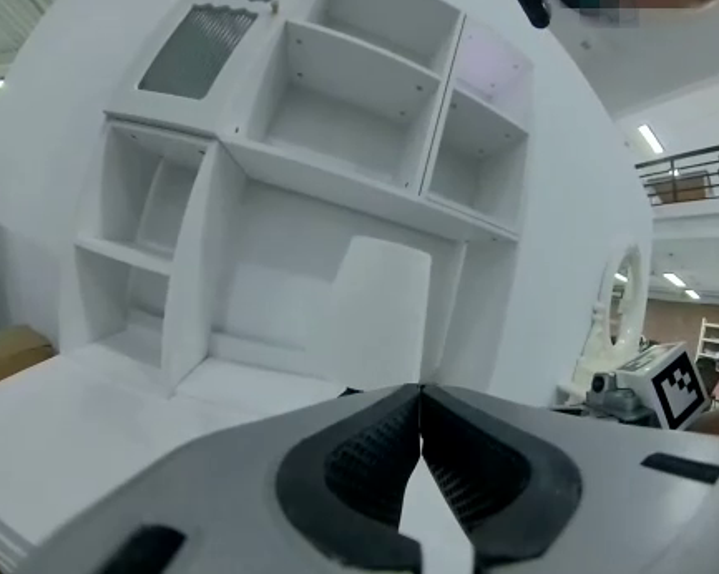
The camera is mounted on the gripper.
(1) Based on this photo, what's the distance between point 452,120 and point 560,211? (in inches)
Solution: They're about 26 inches apart.
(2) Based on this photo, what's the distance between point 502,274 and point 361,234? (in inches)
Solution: They're about 16 inches apart.
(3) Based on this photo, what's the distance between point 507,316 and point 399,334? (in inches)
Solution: They're about 16 inches apart.
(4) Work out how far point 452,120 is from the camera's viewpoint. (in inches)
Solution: I'd estimate 23 inches.
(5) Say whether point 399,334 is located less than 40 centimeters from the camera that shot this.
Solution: Yes
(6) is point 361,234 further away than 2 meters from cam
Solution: No
